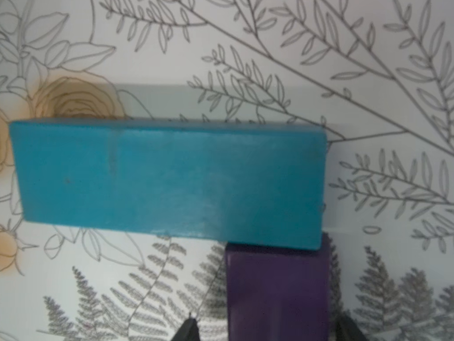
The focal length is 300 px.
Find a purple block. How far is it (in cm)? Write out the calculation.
Pixel: (277, 301)
Endpoints: (228, 334), (330, 330)
Apparent size = √((330 − 228)² + (334 − 330)²) = 102 px
True size ≈ 2.9 cm
Depth = focal length × true size / apparent size = 300 × 2.9 / 102 = 8.5 cm
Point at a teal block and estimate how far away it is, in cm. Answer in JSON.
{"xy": [166, 182], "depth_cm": 8.0}
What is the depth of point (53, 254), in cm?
10.9
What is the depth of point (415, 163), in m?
0.083
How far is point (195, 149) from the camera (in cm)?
7.7
